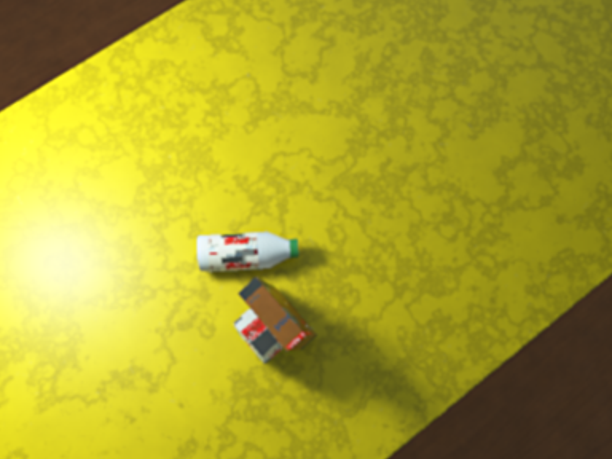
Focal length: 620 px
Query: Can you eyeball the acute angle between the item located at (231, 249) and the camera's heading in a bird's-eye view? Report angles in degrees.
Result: 82
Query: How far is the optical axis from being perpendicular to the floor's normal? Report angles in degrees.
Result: 72
